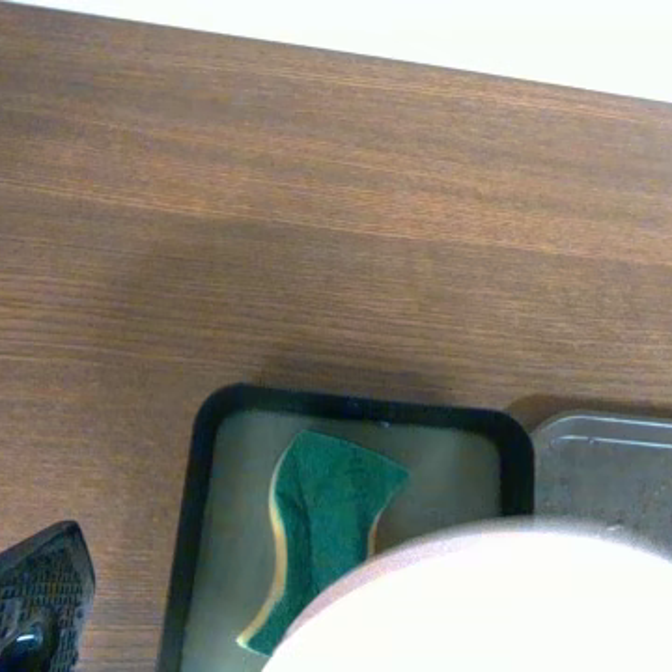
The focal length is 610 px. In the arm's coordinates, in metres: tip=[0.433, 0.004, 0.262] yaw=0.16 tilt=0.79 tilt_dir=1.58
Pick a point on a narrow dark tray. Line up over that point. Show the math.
Narrow dark tray: at (239, 398)
Where the gripper would land: (320, 540)
Error right in the image ≈ -0.049 m
Error up in the image ≈ 0.077 m
Image right, in the arm's axes = (cos(yaw), sin(yaw)) = (cos(0.16), sin(0.16)) = (0.987, 0.159)
Image up, in the arm's axes = (-sin(yaw), cos(yaw)) = (-0.159, 0.987)
Move = error right · image right + error up · image up = -0.049 · (0.987, 0.159) + 0.077 · (-0.159, 0.987) = (-0.061, 0.068) m
Goal = tip + move = (0.433, 0.004) + (-0.061, 0.068) = (0.372, 0.072) m
Length of the move = √((-0.061)² + 0.068²) = 0.091 m
Lined up before the move (within 0.02 m)? 0.091 ≥ 0.02, so no
